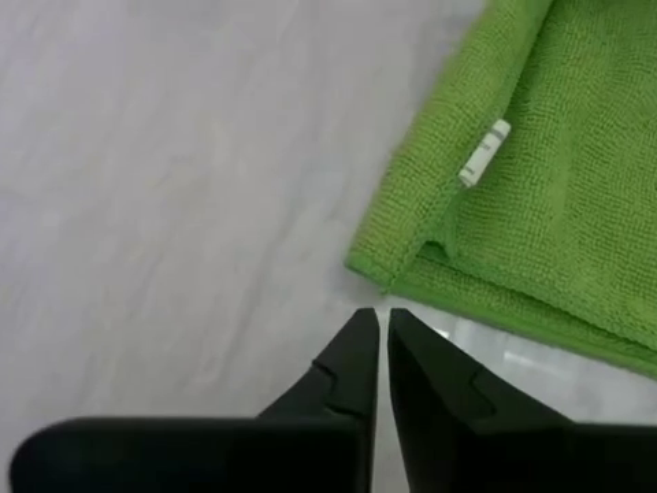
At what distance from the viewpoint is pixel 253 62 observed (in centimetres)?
17.1

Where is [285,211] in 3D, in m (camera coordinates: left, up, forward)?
(0.015, 0.012, 0.155)

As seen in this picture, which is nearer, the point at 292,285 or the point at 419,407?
the point at 419,407

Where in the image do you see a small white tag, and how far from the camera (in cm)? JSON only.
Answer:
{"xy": [483, 152], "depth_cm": 14.2}

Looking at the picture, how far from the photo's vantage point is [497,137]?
0.145 m

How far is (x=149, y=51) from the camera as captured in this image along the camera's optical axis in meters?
0.172

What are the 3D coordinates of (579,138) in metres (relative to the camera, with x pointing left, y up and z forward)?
(-0.093, 0.040, 0.160)

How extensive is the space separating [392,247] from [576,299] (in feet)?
0.219

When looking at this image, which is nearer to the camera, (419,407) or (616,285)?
(419,407)

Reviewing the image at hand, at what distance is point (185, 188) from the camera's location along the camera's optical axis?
15.7cm

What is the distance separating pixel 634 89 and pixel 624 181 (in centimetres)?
4.0

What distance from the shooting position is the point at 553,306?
0.472 ft

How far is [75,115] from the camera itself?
164 mm

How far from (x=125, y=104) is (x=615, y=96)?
18.6 cm

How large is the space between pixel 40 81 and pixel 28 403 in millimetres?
115

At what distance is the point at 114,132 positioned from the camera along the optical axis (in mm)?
162

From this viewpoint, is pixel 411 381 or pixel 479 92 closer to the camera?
pixel 411 381

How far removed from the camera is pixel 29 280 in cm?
14.7
